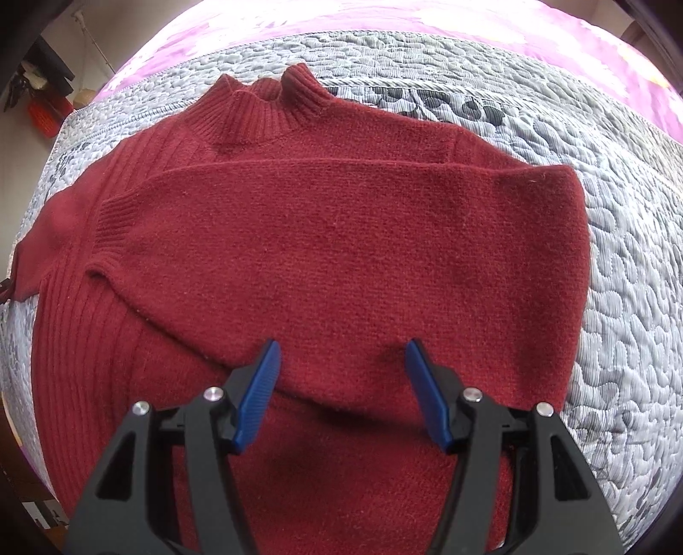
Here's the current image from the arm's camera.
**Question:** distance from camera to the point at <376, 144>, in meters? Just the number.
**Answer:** 0.165

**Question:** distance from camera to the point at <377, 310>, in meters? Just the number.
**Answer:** 0.132

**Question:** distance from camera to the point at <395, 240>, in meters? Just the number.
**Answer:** 0.143

